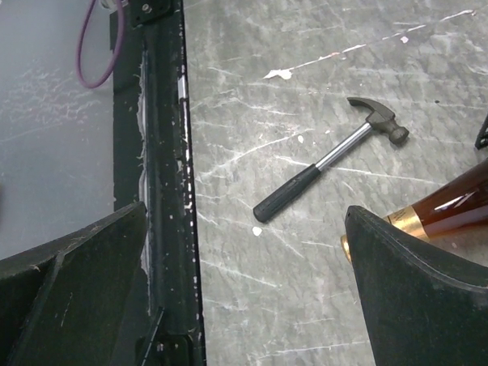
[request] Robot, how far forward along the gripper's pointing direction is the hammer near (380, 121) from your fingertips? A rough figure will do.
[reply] Looking down the gripper's axis, the fingertips are behind the hammer near (380, 121) by 16 centimetres.
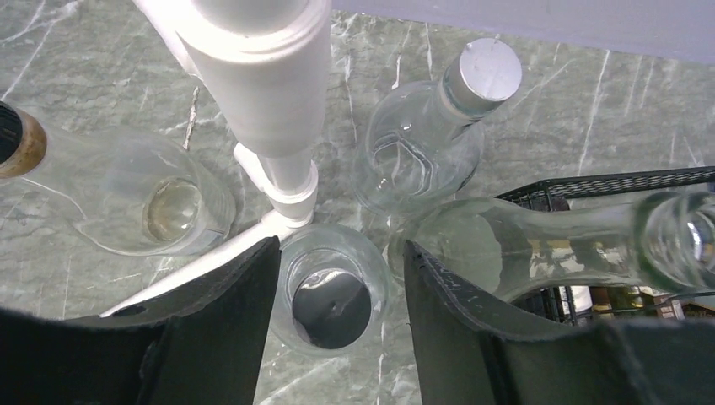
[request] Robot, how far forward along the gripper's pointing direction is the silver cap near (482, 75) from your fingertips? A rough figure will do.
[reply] Looking down the gripper's axis, the fingertips are behind the silver cap near (482, 75) by 8 centimetres.
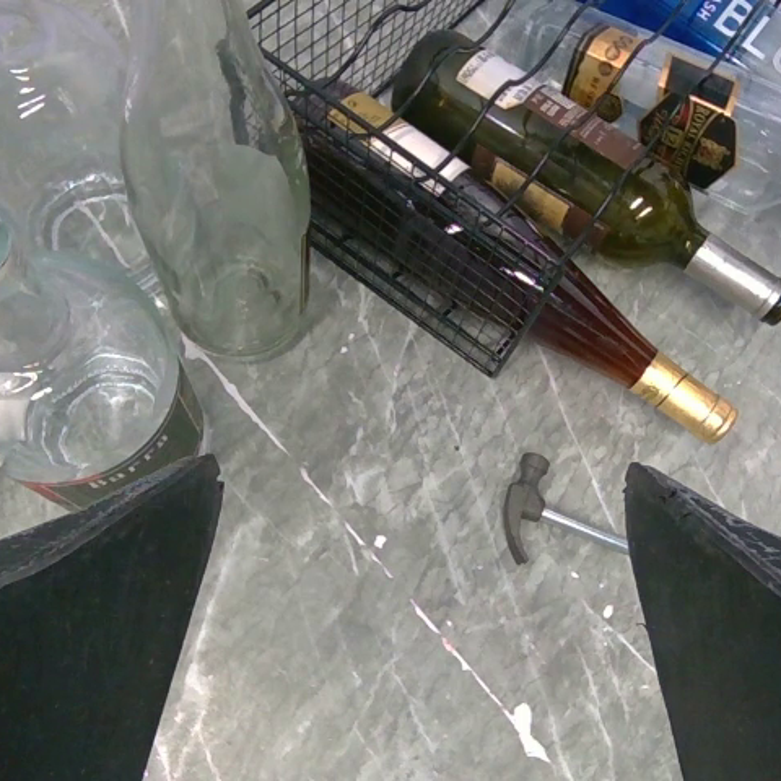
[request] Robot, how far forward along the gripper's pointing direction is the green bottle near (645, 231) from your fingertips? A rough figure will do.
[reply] Looking down the gripper's axis, the fingertips are behind the green bottle near (645, 231) by 28 centimetres.
